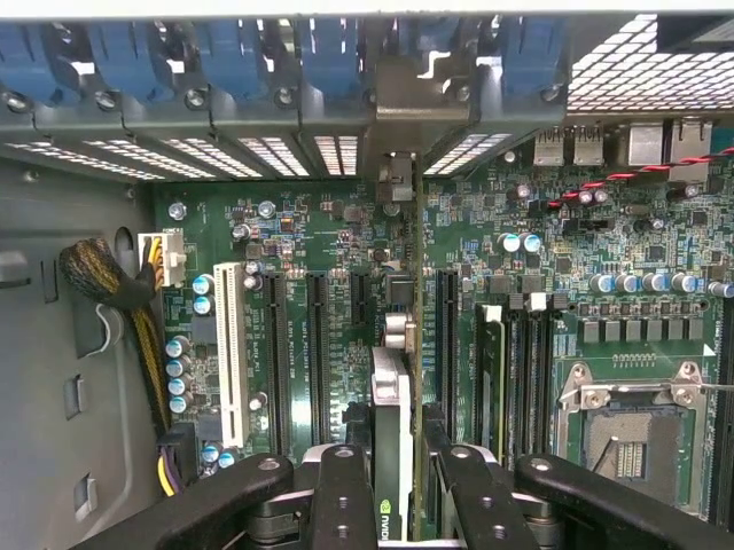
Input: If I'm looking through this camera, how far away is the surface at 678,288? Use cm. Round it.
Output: Maybe 22 cm.
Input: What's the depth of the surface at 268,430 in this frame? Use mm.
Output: Roughly 224 mm.
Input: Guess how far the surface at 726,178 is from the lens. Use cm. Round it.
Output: 22 cm.
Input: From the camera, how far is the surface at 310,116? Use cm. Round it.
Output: The depth is 11 cm.
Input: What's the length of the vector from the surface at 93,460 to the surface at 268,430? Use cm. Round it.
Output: That's roughly 8 cm.
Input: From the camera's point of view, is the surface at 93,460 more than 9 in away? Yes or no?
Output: No
